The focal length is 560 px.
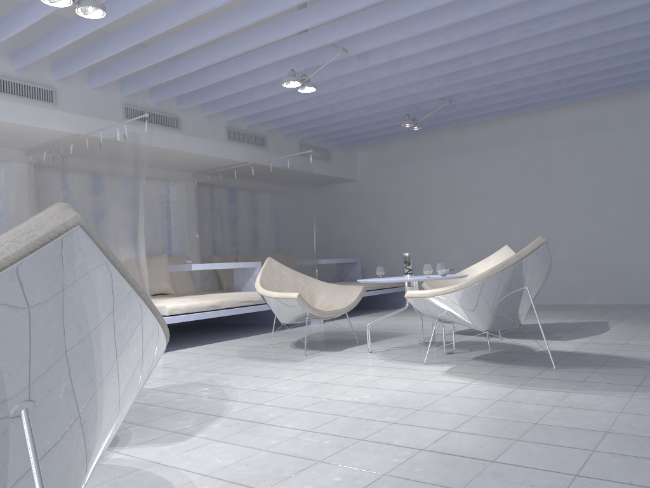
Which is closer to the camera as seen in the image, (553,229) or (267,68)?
(267,68)

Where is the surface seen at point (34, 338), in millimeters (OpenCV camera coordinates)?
(-401, 131, 777)

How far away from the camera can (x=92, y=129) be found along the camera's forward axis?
211 inches

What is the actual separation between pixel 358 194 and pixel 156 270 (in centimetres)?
359

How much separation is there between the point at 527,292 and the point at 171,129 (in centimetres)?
426

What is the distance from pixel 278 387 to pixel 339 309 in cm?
144

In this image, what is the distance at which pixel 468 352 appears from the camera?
392 cm

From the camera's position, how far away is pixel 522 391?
272 cm

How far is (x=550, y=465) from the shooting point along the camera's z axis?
1.74 meters

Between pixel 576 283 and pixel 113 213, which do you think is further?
pixel 576 283

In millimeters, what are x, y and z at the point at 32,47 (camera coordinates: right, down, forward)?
(-2382, -1596, 4588)

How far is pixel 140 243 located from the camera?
464 centimetres

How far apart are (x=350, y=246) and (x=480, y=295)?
5.97 m

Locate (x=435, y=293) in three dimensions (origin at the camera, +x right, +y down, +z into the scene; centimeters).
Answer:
(65, 29, 331)

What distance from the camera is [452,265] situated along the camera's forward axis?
812cm

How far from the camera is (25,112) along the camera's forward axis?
485 cm

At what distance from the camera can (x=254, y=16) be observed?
13.4ft

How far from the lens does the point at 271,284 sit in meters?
4.65

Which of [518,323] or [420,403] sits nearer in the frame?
[420,403]

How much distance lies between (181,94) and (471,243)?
437 centimetres

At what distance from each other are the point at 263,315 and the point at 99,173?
102 inches

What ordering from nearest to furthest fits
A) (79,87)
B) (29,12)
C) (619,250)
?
1. (29,12)
2. (79,87)
3. (619,250)

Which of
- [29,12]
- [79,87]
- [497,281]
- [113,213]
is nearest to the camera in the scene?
[497,281]
